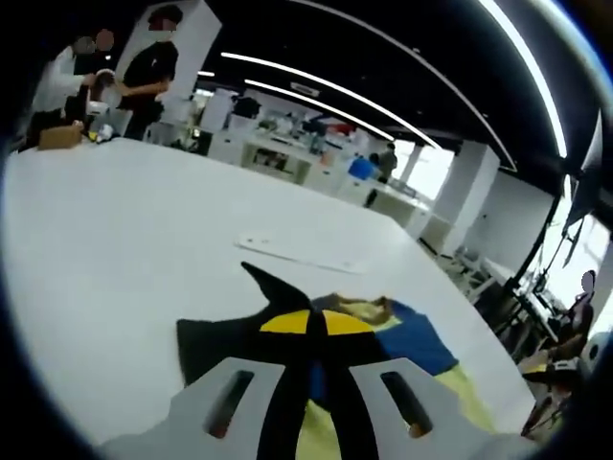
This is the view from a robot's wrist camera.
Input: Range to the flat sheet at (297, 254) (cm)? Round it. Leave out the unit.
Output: 43
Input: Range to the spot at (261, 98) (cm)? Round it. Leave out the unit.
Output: 531
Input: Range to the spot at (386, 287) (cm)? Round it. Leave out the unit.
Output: 44
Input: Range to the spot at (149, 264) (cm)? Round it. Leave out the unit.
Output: 23
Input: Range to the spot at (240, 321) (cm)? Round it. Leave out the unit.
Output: 23
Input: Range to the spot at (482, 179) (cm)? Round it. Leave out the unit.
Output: 317
